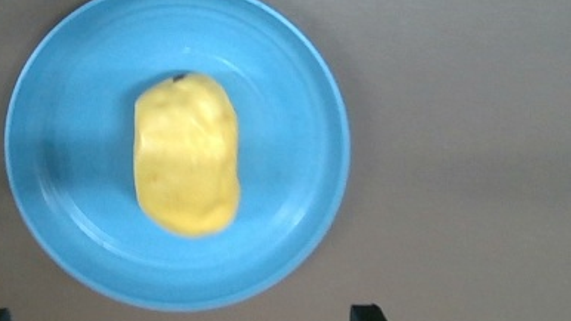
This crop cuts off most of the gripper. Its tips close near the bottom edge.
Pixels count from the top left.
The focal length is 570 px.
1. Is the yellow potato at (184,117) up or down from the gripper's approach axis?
You'd move up.
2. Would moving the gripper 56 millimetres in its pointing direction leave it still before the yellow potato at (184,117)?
yes
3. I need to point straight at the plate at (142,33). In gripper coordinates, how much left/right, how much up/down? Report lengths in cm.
It's 3.1 centimetres to the left and 8.3 centimetres up.
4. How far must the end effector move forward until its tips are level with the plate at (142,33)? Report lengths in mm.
Approx. 172 millimetres.
